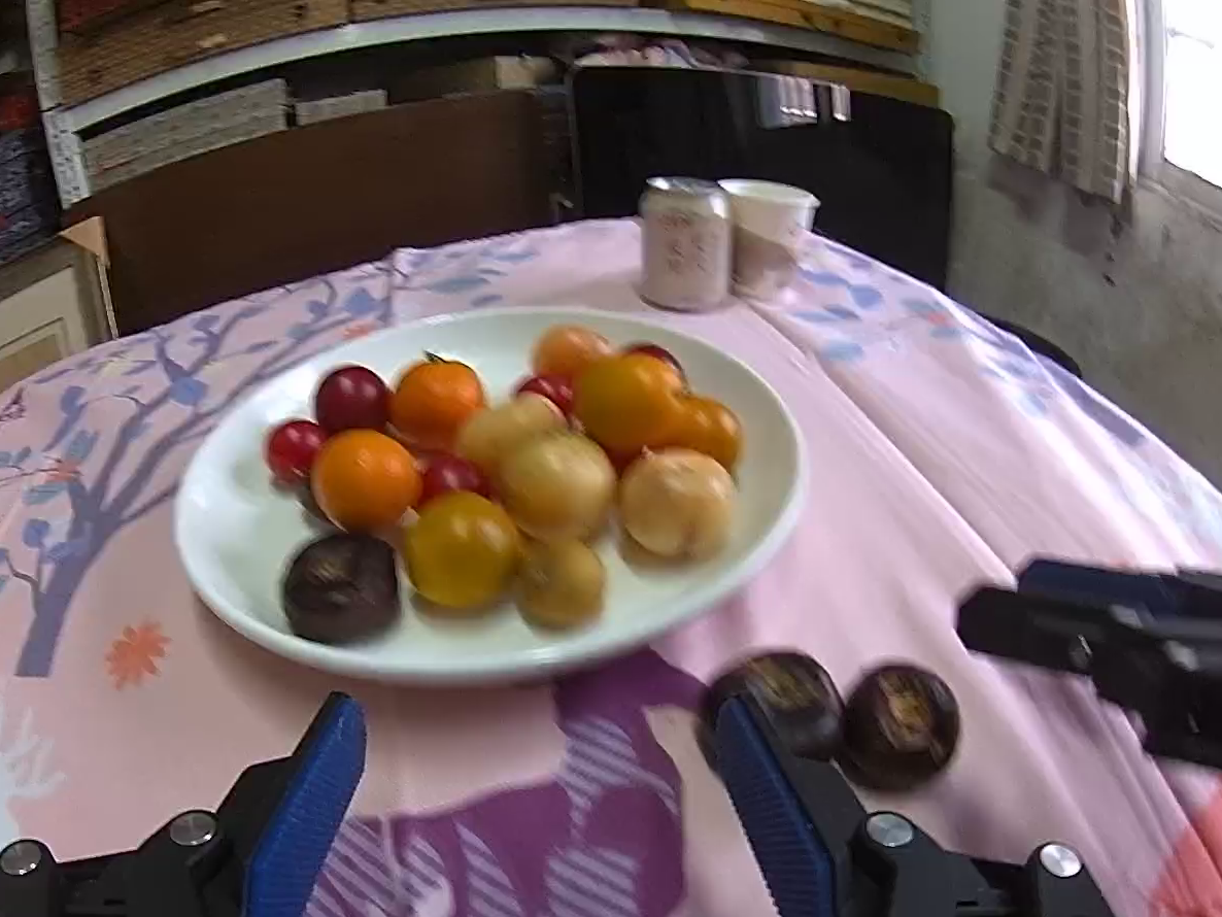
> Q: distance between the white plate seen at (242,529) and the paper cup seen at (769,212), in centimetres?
39.1 centimeters
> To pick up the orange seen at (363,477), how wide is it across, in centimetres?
3.9 centimeters
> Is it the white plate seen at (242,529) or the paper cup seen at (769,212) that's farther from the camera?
The paper cup
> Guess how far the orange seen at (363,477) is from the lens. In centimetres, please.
20.9 centimeters
